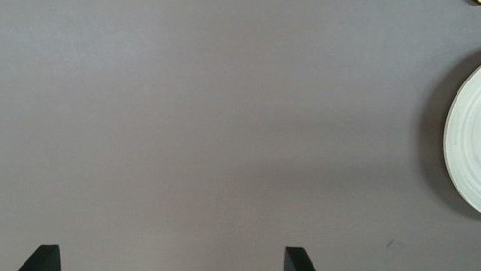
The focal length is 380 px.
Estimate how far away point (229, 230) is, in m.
0.66
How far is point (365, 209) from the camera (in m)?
0.65
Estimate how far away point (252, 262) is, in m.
0.67
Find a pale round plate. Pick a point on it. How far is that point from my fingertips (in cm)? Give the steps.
Where the fingertips would meet: at (172, 269), depth ≈ 16.4 cm
Pale round plate: at (474, 135), depth ≈ 60.7 cm
Forward = object depth − fingertip depth = 60.7 − 16.4 = 44.3 cm
Right of the fingertips ≈ 46.0 cm
Down from the fingertips ≈ -4.6 cm
Distance = √(forward² + right² + down²) = √(44.3² + 46.0² + (-4.6)²) = 64.0 cm
